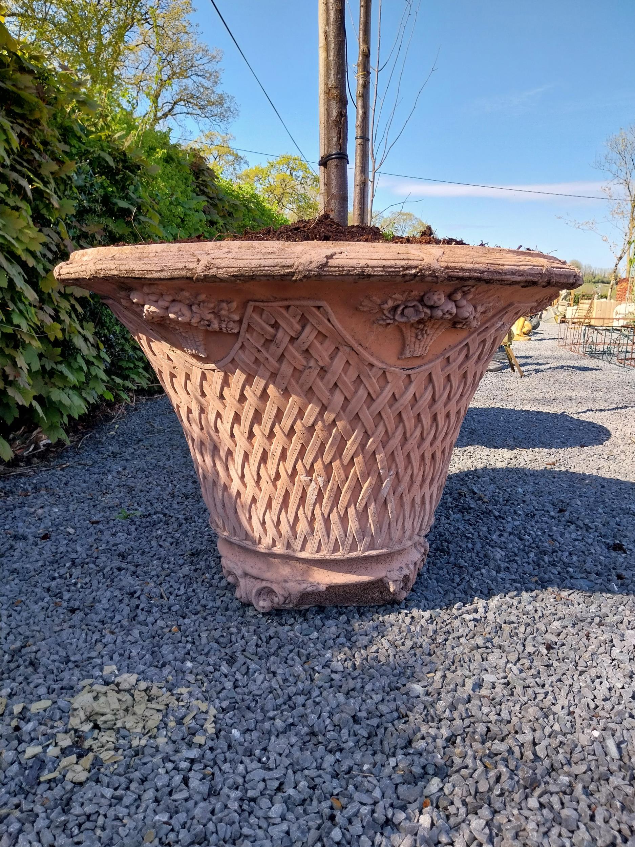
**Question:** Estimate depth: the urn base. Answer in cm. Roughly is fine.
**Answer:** 138

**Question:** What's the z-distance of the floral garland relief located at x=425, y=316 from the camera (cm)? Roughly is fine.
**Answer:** 112

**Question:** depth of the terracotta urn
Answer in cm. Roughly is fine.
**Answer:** 119

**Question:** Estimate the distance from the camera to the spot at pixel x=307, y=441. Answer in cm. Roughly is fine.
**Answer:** 126

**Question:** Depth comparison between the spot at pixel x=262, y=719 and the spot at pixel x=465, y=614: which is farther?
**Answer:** spot at pixel x=465, y=614

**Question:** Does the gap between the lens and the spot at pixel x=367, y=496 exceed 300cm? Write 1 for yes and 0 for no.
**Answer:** 0

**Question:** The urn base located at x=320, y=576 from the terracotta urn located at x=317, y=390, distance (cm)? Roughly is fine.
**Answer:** 43

